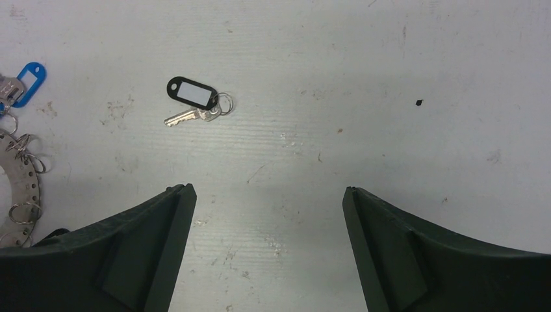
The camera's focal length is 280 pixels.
Prompt: Which way, left or right, should you tell someone standing in front of the camera and facing it to turn so the black-tagged key @ (190, 92) is straight ahead?
Response: right

Prompt: If a curtain were drawn across the photo starting from the right edge, would the black-tagged key @ (190, 92) be hidden before the centre is?
Response: no

